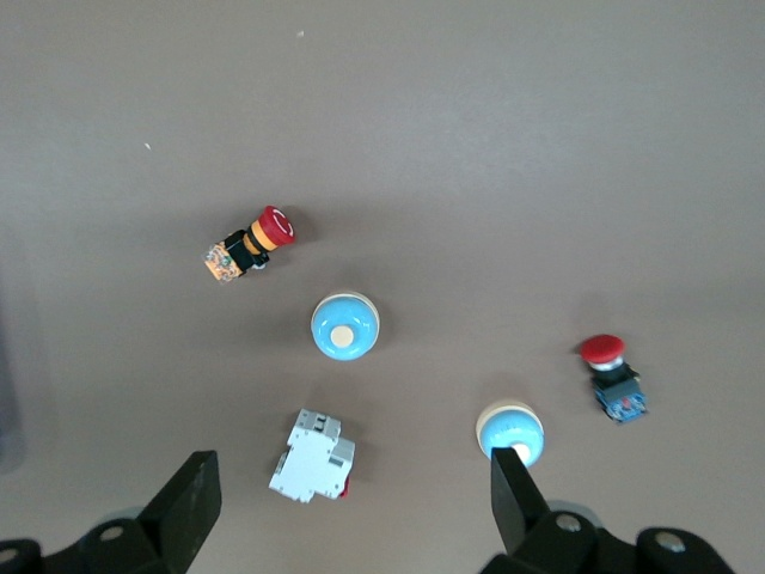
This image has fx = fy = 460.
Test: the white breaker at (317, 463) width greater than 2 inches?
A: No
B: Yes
B

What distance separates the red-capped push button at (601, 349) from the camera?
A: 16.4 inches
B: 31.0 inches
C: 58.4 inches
A

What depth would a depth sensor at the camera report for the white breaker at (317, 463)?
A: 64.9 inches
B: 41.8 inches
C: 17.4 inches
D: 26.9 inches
C

